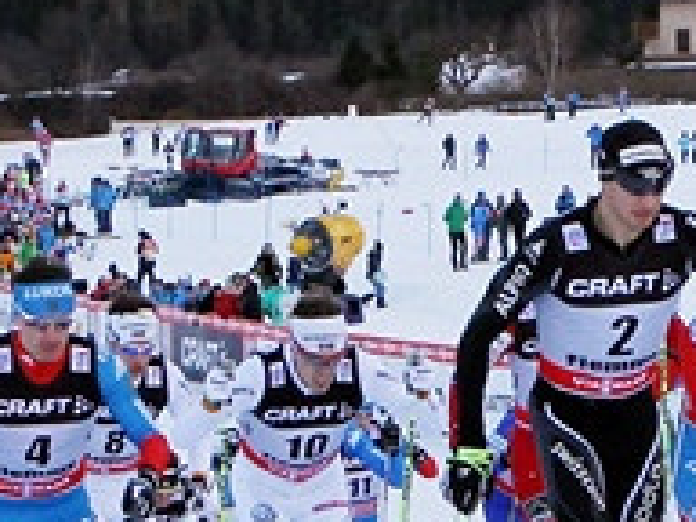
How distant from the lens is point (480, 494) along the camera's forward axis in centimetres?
914

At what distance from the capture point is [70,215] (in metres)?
58.5

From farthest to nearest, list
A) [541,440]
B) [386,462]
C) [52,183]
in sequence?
[52,183] → [386,462] → [541,440]

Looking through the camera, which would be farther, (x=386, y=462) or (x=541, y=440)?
(x=386, y=462)

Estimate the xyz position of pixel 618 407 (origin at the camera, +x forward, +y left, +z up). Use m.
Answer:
(9.08, -0.94, -0.51)

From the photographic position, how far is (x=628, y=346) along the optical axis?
9.09 metres

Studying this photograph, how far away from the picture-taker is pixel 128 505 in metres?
10.8

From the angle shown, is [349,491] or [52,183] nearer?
[349,491]

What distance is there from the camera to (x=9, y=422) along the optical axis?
407 inches

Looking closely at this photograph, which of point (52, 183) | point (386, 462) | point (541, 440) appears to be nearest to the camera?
point (541, 440)

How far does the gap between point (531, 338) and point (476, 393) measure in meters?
1.68

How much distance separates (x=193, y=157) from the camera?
61.1 metres

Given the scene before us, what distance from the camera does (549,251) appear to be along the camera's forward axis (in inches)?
358

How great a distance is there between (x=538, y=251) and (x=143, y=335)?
5.46m

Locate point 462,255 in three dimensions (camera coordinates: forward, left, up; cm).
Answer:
(4602, -202, 9)

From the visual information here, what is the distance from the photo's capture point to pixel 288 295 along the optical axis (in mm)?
34652

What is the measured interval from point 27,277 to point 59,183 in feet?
184

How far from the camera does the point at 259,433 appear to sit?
12282mm

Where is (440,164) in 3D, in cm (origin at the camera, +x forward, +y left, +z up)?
(6574, -233, 242)

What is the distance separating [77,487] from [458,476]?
207cm

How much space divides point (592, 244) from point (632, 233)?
0.14m

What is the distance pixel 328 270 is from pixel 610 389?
20.4 ft
